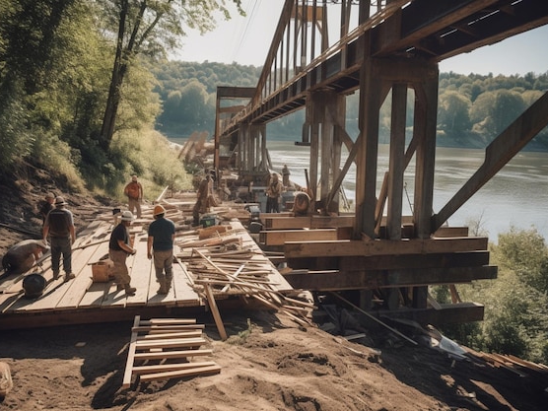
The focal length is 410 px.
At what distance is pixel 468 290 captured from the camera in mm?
17023

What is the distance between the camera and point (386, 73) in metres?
7.39

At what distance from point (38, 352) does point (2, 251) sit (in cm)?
568

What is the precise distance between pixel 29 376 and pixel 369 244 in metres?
5.49

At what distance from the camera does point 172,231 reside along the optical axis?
261 inches

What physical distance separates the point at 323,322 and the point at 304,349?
2.53 meters

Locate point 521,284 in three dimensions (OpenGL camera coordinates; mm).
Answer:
(9835, -3129, -16407)

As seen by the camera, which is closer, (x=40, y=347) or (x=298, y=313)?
(x=40, y=347)

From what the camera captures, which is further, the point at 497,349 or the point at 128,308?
the point at 497,349

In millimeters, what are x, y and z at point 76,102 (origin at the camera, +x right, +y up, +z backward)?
(-11625, 6086, -24194)

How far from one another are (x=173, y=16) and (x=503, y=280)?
22985 mm

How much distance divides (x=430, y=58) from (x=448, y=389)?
5.62 m

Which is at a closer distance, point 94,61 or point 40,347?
point 40,347

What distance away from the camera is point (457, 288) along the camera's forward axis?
16.9m

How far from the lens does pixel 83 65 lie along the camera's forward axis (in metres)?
19.2

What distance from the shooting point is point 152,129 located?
4403 centimetres

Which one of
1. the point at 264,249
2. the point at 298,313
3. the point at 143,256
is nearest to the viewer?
the point at 298,313

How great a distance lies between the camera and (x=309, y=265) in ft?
25.9

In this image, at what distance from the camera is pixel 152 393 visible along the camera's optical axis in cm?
456

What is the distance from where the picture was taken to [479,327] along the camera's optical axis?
495 inches

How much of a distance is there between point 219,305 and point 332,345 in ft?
6.52

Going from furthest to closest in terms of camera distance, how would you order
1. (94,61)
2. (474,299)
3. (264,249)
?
(94,61), (474,299), (264,249)

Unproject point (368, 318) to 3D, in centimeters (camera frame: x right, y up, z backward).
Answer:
(191, -230, -838)
